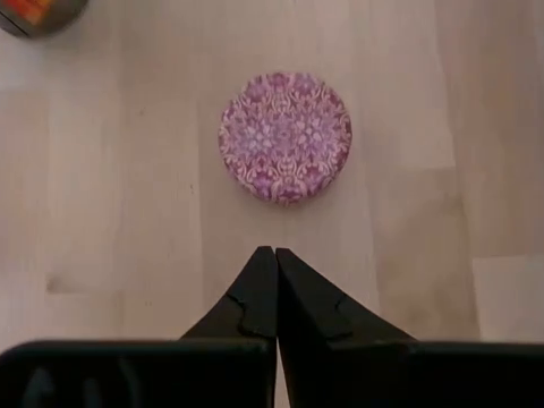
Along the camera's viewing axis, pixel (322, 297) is 7.5 cm out.
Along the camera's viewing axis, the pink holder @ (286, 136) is 17.1 cm out.
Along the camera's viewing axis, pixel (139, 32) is 22.1 cm out.
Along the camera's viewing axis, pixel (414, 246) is 19.9 cm out.
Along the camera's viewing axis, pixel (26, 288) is 20.3 cm out.
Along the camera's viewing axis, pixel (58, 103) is 21.7 cm out.
